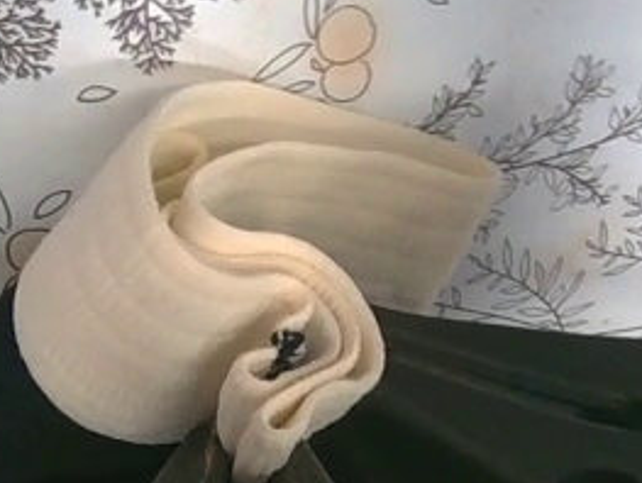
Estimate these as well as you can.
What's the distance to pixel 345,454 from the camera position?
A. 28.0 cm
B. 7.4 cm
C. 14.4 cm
C.
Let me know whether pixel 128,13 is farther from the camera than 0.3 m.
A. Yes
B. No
B.
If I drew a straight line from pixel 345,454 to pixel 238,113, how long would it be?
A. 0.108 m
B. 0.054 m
B.
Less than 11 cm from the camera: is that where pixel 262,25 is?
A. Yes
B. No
B.
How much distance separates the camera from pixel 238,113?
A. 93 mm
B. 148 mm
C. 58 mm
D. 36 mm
B.
